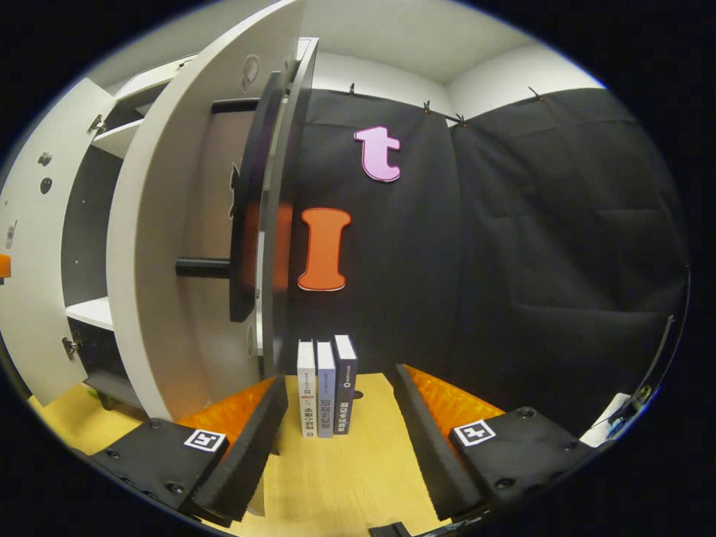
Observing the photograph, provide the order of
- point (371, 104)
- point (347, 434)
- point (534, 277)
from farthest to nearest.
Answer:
point (371, 104) → point (534, 277) → point (347, 434)

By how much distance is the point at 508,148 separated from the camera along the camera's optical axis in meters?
0.694

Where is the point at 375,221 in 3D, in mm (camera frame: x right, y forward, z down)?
(66, 853, -195)

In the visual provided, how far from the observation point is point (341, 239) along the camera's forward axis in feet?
2.727

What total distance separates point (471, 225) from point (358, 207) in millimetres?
462

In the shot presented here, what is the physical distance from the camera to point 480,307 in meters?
0.813

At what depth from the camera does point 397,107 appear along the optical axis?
0.864 metres

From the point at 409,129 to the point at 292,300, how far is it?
3.119 ft

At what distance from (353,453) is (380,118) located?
4.301 ft

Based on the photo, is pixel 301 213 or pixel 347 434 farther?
pixel 301 213

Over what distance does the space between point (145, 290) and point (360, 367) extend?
0.913 meters

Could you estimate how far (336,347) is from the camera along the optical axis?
53.0cm

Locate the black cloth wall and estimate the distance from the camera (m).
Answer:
[526,245], 0.669 m

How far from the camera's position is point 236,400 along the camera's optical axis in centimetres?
9.5

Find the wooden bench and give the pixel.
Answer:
(339, 485)

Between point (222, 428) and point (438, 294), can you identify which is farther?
point (438, 294)

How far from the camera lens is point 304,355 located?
0.489 metres

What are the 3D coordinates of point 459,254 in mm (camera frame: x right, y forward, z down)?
(415, 915, -65)

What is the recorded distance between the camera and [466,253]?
889mm
